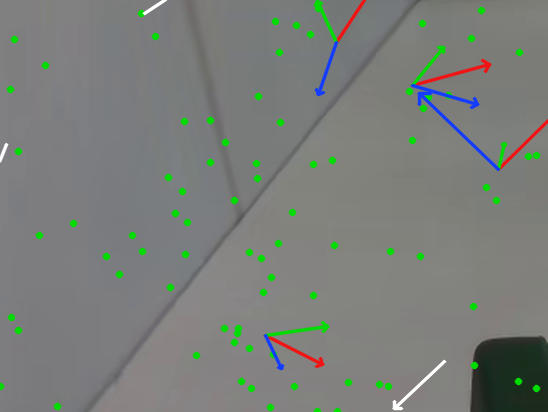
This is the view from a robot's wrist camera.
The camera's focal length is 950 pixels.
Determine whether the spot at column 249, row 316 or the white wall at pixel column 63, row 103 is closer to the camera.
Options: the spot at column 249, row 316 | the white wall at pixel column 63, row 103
the white wall at pixel column 63, row 103
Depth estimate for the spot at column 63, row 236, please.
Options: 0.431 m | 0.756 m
0.431 m
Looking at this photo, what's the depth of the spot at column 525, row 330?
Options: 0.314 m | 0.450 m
0.450 m
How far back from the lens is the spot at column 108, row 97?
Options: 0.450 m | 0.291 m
0.450 m
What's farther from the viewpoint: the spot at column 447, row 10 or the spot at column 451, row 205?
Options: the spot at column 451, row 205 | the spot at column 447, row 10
the spot at column 447, row 10
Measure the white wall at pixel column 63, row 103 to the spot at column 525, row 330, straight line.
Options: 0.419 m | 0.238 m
0.238 m
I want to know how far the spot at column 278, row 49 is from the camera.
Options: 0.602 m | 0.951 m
0.602 m
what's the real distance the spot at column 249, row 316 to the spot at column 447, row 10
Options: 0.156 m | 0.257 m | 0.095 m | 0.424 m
0.424 m
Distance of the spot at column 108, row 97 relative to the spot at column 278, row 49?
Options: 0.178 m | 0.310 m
0.178 m
